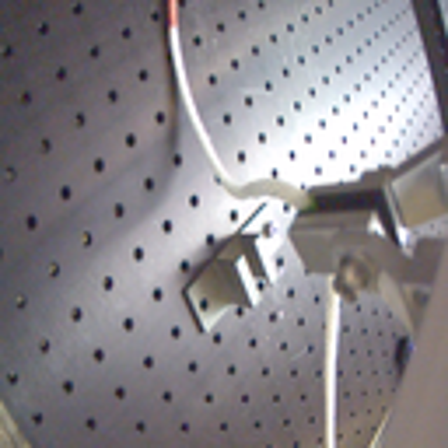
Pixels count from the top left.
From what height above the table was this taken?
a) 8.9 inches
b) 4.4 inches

a) 8.9 inches

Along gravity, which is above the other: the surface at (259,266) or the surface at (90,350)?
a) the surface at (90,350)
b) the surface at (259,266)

b) the surface at (259,266)

